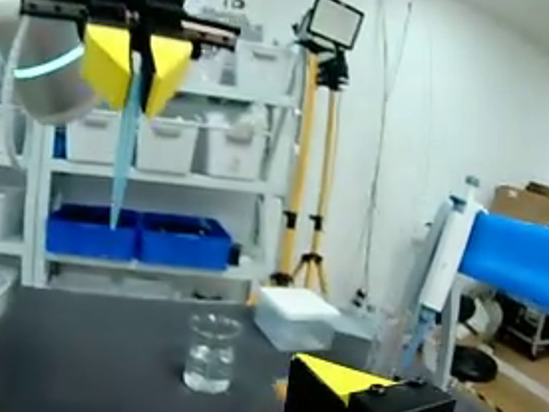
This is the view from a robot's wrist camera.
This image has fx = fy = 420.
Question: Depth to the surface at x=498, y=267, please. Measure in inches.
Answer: 15.0 inches

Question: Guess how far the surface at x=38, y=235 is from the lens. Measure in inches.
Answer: 66.1 inches

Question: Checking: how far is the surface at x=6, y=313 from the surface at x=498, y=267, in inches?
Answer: 26.5 inches

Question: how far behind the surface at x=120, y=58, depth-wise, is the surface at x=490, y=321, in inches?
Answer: 102.3 inches

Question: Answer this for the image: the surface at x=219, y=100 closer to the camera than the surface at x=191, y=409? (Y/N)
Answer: N

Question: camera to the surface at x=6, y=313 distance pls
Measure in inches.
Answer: 21.5 inches

